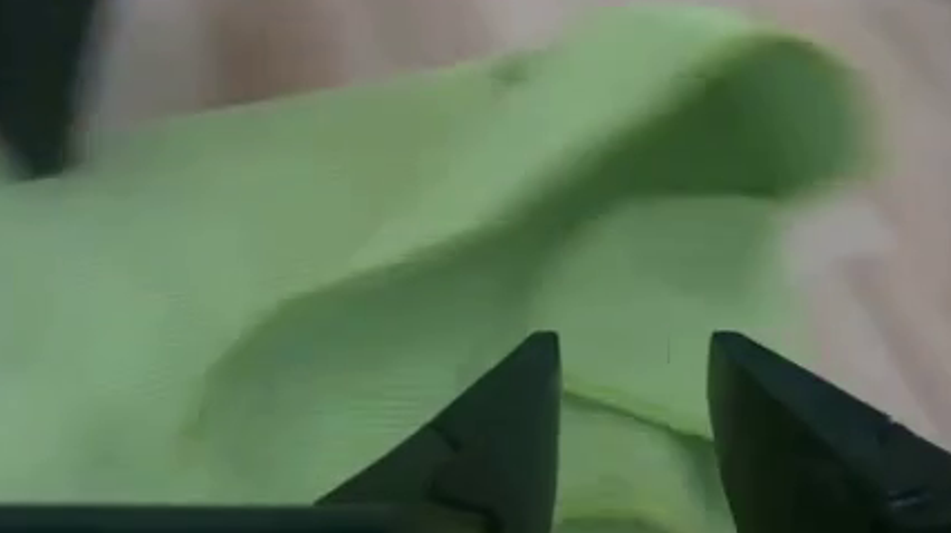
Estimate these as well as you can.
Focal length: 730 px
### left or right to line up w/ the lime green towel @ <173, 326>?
Left.

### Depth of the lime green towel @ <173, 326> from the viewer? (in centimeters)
Roughly 16.8 centimetres.

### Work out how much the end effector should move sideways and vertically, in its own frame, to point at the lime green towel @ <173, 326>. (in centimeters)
Left: 10.2 centimetres, down: 2.4 centimetres.

